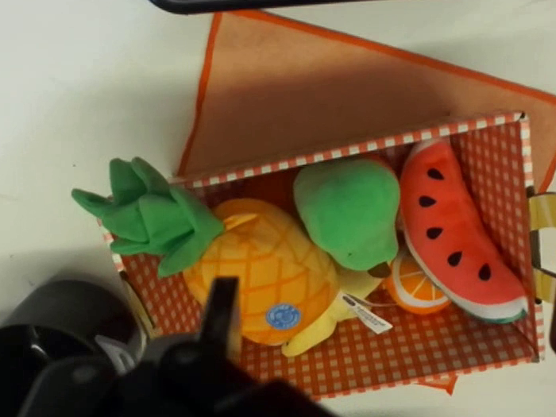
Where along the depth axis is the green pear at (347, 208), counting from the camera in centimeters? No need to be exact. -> 34
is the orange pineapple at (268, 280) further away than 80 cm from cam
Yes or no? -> no
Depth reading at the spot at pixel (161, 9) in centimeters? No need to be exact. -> 41
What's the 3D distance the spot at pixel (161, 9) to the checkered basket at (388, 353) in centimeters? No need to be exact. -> 29
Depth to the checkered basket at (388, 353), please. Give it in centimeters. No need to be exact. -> 42
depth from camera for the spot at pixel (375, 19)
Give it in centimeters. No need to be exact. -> 41
